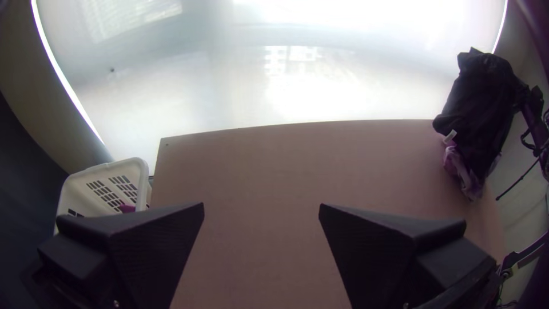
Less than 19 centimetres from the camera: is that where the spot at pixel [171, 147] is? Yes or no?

No

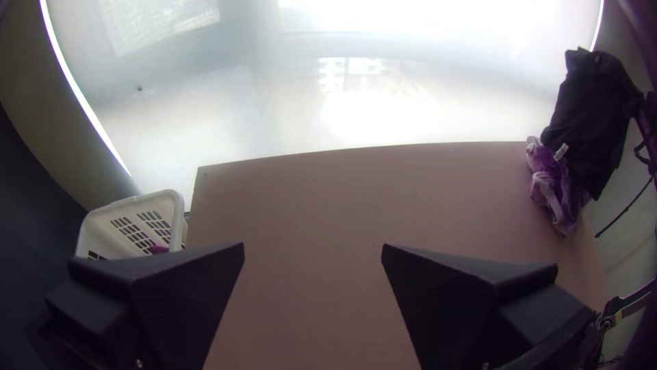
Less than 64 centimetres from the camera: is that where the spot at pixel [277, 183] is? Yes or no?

Yes

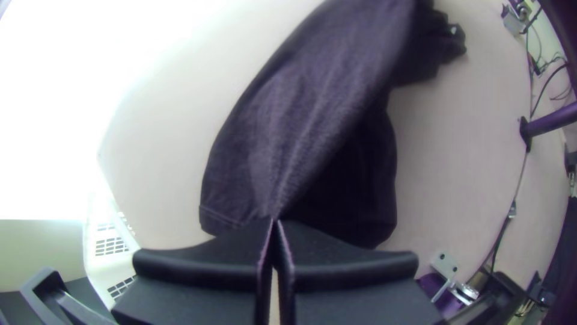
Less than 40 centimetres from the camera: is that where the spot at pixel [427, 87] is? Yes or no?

Yes

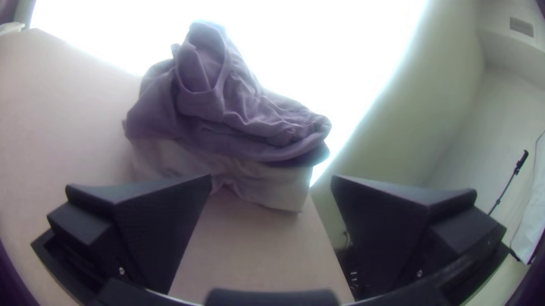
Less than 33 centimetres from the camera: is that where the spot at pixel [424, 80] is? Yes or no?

No

